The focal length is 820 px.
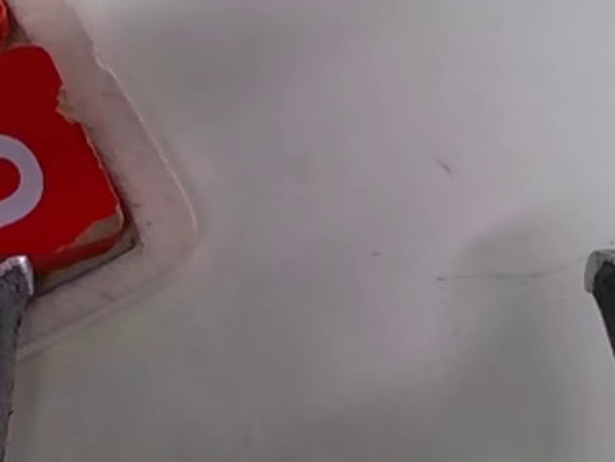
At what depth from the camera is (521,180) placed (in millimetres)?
144

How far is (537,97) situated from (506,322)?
0.04 meters

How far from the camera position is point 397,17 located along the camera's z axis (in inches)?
5.90

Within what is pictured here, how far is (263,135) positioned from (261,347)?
35 mm

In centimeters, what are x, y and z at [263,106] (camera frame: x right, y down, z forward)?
(-0.8, -2.1, 13.5)

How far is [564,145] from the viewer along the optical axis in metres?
0.15

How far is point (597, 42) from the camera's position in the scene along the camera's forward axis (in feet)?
0.53

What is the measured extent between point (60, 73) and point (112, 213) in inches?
1.15

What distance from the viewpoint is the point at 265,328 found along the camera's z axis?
4.74 inches

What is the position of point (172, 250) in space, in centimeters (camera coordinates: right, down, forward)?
(-2.0, 0.3, 12.0)

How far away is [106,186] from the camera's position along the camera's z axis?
0.361ft

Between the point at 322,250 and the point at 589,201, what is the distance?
0.163 feet

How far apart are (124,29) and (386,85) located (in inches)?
1.80

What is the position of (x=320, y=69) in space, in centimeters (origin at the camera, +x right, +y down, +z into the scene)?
(0.2, -2.8, 14.1)

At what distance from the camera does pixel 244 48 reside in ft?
0.45

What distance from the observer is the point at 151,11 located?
13.5cm

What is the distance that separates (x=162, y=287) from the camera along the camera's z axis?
117mm
